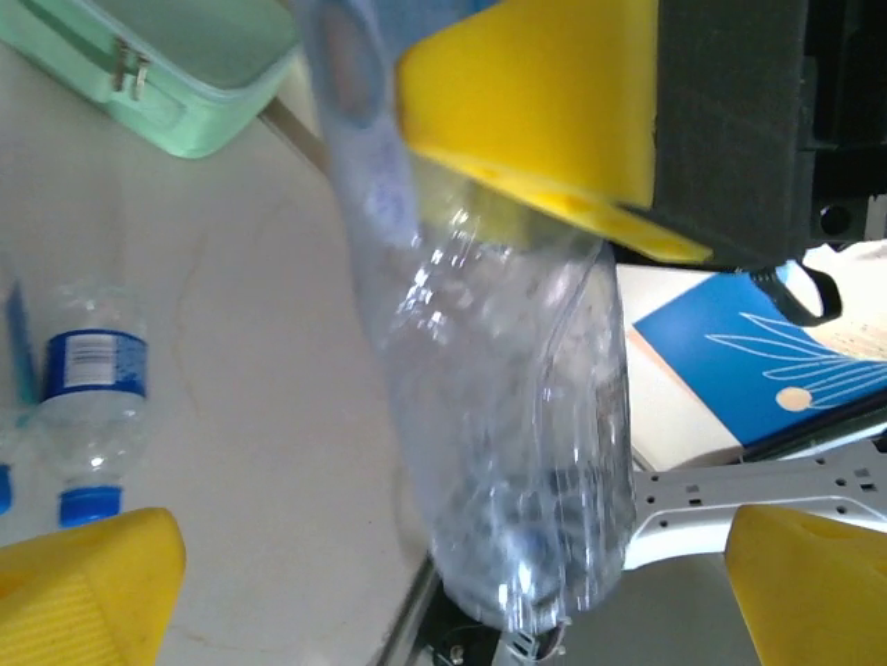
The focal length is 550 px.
The labelled bottle @ [90, 412], left of the hand or right of it?
A: right B: left
Answer: B
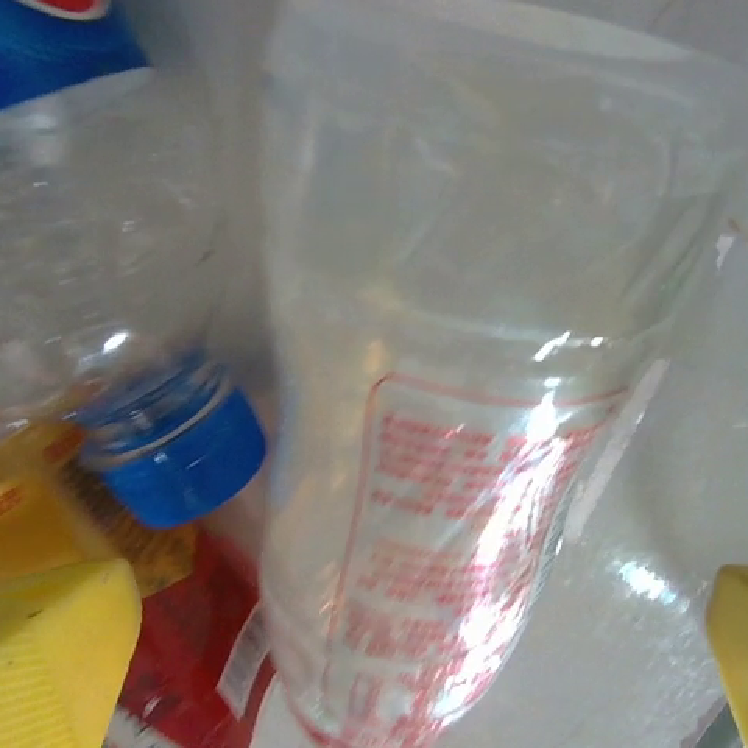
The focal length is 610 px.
The bottle @ [75, 271], left of the hand or right of it?
A: left B: right
Answer: A
